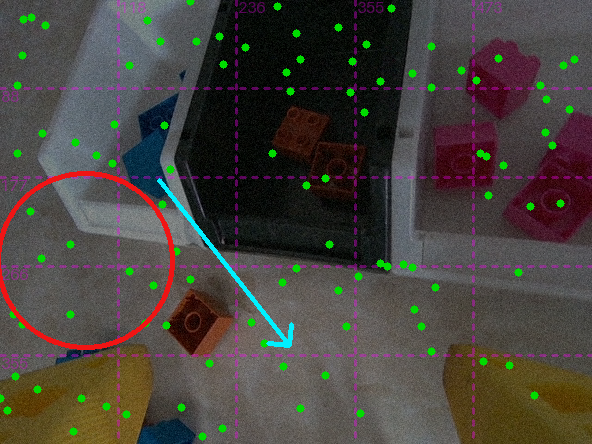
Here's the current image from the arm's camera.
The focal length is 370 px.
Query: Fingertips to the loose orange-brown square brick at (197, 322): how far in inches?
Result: ~6.6 in
